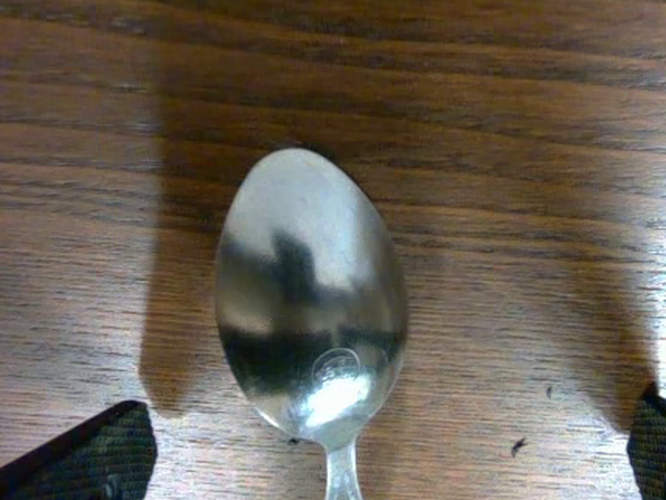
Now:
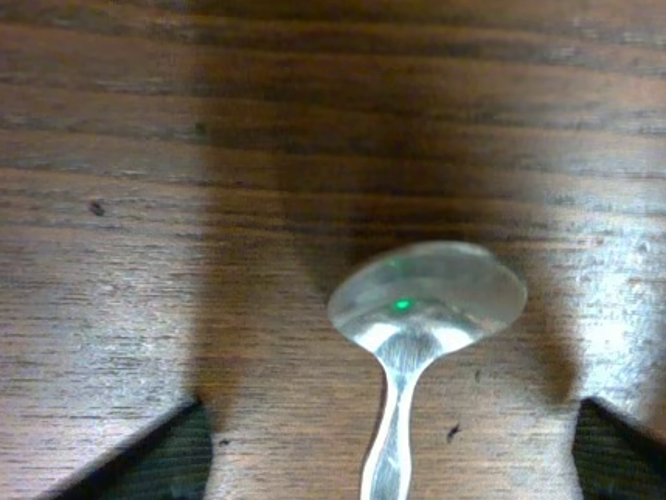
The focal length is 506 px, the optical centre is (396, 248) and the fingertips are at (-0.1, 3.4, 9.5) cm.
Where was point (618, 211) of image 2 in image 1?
out of view
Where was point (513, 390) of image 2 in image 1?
[583, 407]
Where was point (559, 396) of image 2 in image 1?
[629, 416]
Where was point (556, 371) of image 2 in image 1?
[628, 391]
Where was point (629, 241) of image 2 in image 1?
out of view
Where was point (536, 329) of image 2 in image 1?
[614, 348]
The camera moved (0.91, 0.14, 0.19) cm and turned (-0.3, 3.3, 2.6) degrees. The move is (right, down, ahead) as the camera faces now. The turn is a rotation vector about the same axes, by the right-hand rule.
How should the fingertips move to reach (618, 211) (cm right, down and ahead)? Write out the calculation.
Same point in image 1: out of view, so can't triangulate
Estimated depth ≈ 7.6 cm
Right of the camera = (x − centre x) × depth / focal length = (618 − 396) × 7.6 / 506 = 3.3 cm
Down from the camera = (y − centre y) × depth / focal length = (211 − 248) × 7.6 / 506 = -0.6 cm
Offset = (right, down, depth) − fingertips = (3.3, -0.6, 7.6) − (-0.1, 3.4, 9.5) = (3.4, -4.0, -1.9) cm
Would the fingertips close on that exact spot? no
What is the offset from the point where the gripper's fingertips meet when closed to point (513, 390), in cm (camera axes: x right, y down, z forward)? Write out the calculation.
Same point in image 1: (583, 407)
Lens distortion: small
Corrected for the turn = (583, 407) rotated by (0.3, -3.3, -2.6) degrees = (557, 393)
Disparity in x = 557 − 513 = 44 px
Pixels from centre = 557 − 396 = 161 px
Depth = (focal length × move right − pixels from centre × move ahead) / disparity = (506 × 0.91 − 161 × 0.19) / 44 = (460.46 − 30.59) / 44 = 429.87 / 44 = 9.8 cm
Right of the camera = (x − centre x) × depth / focal length = (513 − 396) × 9.8 / 506 = 2.3 cm
Down from the camera = (y − centre y) × depth / focal length = (390 − 248) × 9.8 / 506 = 2.8 cm
Offset = (right, down, depth) − fingertips = (2.3, 2.8, 9.8) − (-0.1, 3.4, 9.5) = (2.4, -0.6, 0.3) cm
Would the fingertips close on that exact spot? maybe
